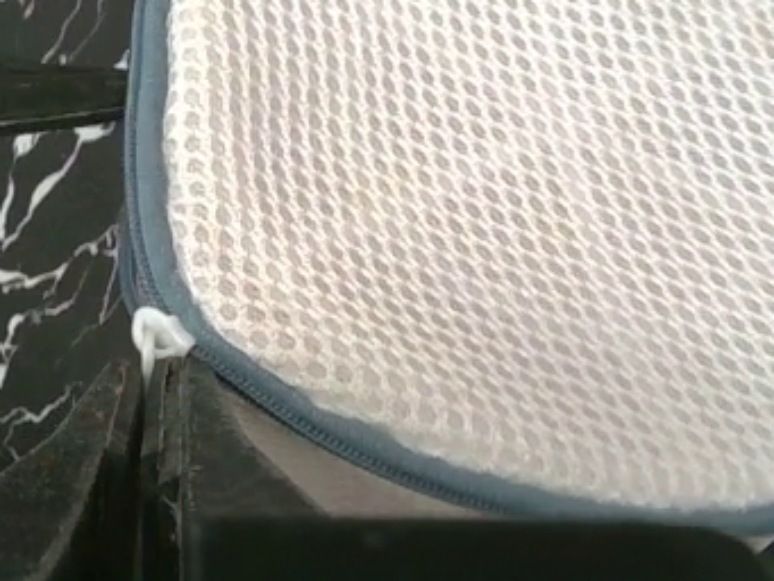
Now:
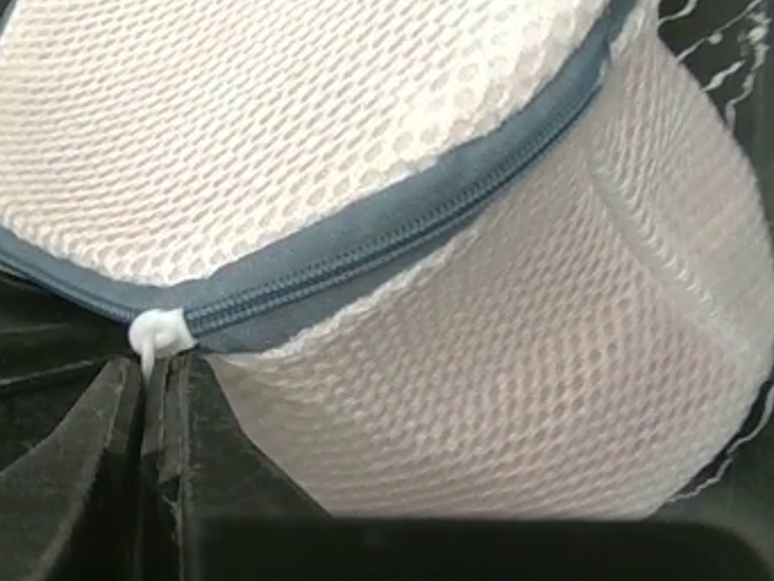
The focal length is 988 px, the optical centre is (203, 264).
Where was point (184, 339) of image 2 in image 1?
moved
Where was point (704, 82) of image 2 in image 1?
hidden
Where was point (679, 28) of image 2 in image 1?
hidden
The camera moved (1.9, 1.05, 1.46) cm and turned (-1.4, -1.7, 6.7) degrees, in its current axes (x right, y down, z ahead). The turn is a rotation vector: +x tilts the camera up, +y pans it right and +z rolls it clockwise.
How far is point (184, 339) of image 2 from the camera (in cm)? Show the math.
In image 1: it moved, so can't triangulate
Depth: about 14.6 cm
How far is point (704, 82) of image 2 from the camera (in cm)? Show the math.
In image 1: hidden, so can't triangulate
Depth: about 27.3 cm
